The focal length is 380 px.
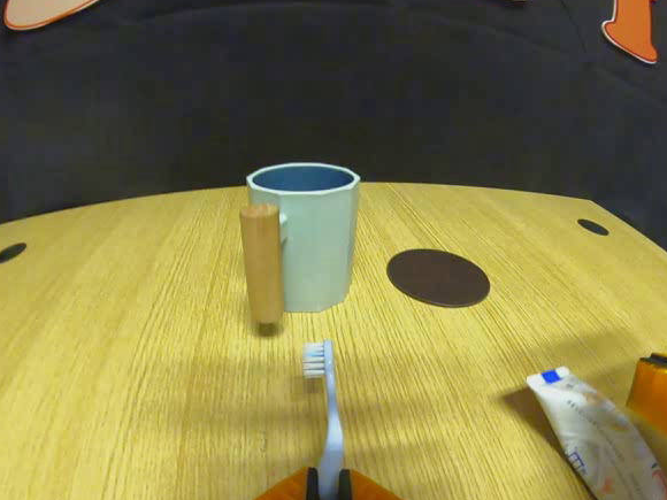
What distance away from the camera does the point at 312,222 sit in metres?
0.236

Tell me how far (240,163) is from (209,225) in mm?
151

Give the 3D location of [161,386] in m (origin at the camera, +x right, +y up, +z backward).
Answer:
(-0.111, -0.095, -0.201)

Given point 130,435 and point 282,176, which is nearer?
point 130,435

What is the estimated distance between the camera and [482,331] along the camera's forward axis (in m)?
0.260

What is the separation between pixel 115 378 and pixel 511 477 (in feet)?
0.859

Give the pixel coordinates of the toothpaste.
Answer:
(612, 466)

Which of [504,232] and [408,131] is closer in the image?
[504,232]

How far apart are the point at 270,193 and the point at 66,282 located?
26.3 centimetres

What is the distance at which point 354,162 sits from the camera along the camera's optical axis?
544 millimetres

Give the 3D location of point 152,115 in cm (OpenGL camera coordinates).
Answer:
(-24.9, 23.1, -45.0)

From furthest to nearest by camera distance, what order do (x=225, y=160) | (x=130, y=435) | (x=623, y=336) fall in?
(x=225, y=160)
(x=623, y=336)
(x=130, y=435)

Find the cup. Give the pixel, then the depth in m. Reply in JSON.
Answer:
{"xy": [312, 241], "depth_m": 0.243}

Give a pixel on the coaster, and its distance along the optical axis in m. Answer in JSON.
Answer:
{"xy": [437, 277], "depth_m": 0.324}

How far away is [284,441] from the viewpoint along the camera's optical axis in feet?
0.565

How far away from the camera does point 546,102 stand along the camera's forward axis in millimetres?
496

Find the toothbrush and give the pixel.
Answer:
[334, 441]

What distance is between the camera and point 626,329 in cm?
26.9

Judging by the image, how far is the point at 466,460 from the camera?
0.162 meters

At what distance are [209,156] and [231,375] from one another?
400 millimetres

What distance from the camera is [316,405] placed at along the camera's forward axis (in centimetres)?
19.8
